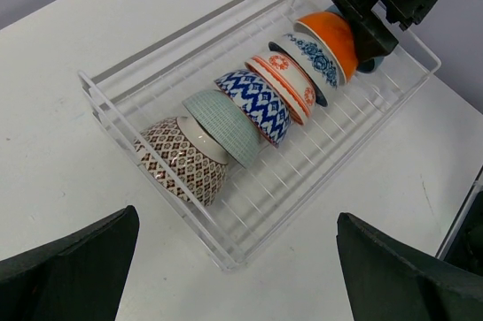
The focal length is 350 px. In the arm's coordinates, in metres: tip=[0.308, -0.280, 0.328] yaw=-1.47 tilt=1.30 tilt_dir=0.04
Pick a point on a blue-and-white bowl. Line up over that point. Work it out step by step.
Blue-and-white bowl: pixel (301, 47)
Where the gripper would land: (188, 289)
Gap right in the image ≈ 0.105 m
Gap up in the image ≈ 0.279 m
Image right, in the arm's axes = (cos(yaw), sin(yaw)) = (cos(-1.47), sin(-1.47)) = (0.101, -0.995)
Image up, in the arm's axes = (-sin(yaw), cos(yaw)) = (0.995, 0.101)
Move = gap right · image right + gap up · image up = 0.105 · (0.101, -0.995) + 0.279 · (0.995, 0.101) = (0.288, -0.076) m
Goal = tip + move = (0.308, -0.280) + (0.288, -0.076) = (0.596, -0.356) m
Length of the move = √(0.288² + (-0.076)²) = 0.298 m
Lined up already (within 0.02 m)? 0.298 ≥ 0.02, so no
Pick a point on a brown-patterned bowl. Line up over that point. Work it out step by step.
Brown-patterned bowl: pixel (183, 144)
Where the gripper would land: (188, 289)
Gap right in the image ≈ -0.025 m
Gap up in the image ≈ 0.127 m
Image right, in the arm's axes = (cos(yaw), sin(yaw)) = (cos(-1.47), sin(-1.47)) = (0.101, -0.995)
Image up, in the arm's axes = (-sin(yaw), cos(yaw)) = (0.995, 0.101)
Move = gap right · image right + gap up · image up = -0.025 · (0.101, -0.995) + 0.127 · (0.995, 0.101) = (0.124, 0.038) m
Goal = tip + move = (0.308, -0.280) + (0.124, 0.038) = (0.432, -0.242) m
Length of the move = √(0.124² + 0.038²) = 0.130 m
Lined up already (within 0.02 m)? 0.130 ≥ 0.02, so no
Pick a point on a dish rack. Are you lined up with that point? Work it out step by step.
Dish rack: pixel (140, 91)
Where the gripper would land: (188, 289)
Gap right in the image ≈ -0.095 m
Gap up in the image ≈ 0.272 m
Image right, in the arm's axes = (cos(yaw), sin(yaw)) = (cos(-1.47), sin(-1.47)) = (0.101, -0.995)
Image up, in the arm's axes = (-sin(yaw), cos(yaw)) = (0.995, 0.101)
Move = gap right · image right + gap up · image up = -0.095 · (0.101, -0.995) + 0.272 · (0.995, 0.101) = (0.261, 0.122) m
Goal = tip + move = (0.308, -0.280) + (0.261, 0.122) = (0.569, -0.158) m
Length of the move = √(0.261² + 0.122²) = 0.288 m
Lined up (within 0.02 m)? 0.288 ≥ 0.02, so no
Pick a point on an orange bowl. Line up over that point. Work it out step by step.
Orange bowl: pixel (327, 26)
Where the gripper would land: (188, 289)
Gap right in the image ≈ 0.143 m
Gap up in the image ≈ 0.323 m
Image right, in the arm's axes = (cos(yaw), sin(yaw)) = (cos(-1.47), sin(-1.47)) = (0.101, -0.995)
Image up, in the arm's axes = (-sin(yaw), cos(yaw)) = (0.995, 0.101)
Move = gap right · image right + gap up · image up = 0.143 · (0.101, -0.995) + 0.323 · (0.995, 0.101) = (0.336, -0.110) m
Goal = tip + move = (0.308, -0.280) + (0.336, -0.110) = (0.644, -0.390) m
Length of the move = √(0.336² + (-0.110)²) = 0.354 m
Lined up already (within 0.02 m)? 0.354 ≥ 0.02, so no
